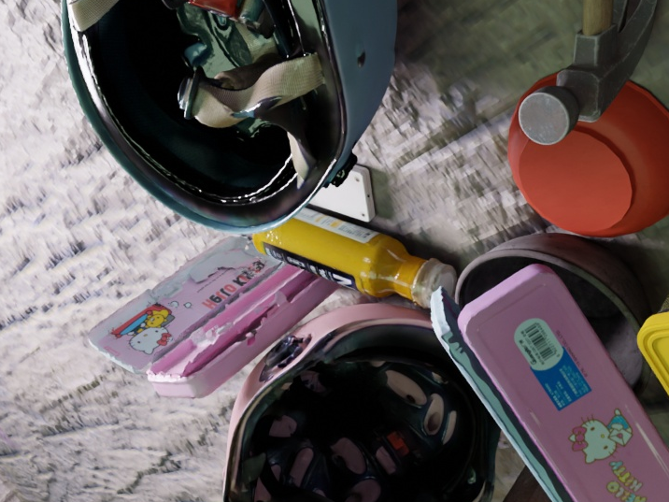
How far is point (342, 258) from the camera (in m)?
0.711
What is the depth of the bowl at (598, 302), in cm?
61.3
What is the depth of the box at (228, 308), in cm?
77.6
